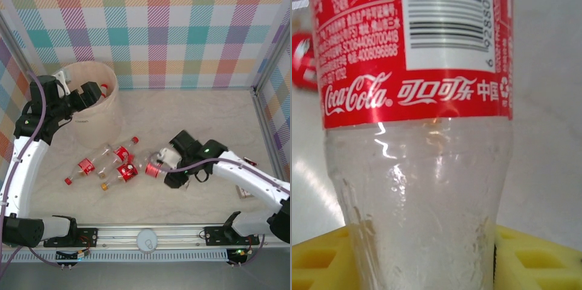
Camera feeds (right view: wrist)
Comparing the spot at 562,88 and the red label at 416,91, the more distant object is the spot at 562,88.
Comparing the spot at 510,280 and the spot at 560,111, the more distant object is the spot at 560,111.
Comparing the spot at 463,43 and the spot at 294,177, the more distant object is the spot at 294,177.
Comparing the spot at 579,34 and the spot at 547,257, the more distant object is the spot at 579,34.
The segment joining the red label at 416,91 and the spot at 510,280 has a length of 0.06 m.
The direct distance between the spot at 560,111 and the spot at 562,88 works out to 0.03 m.
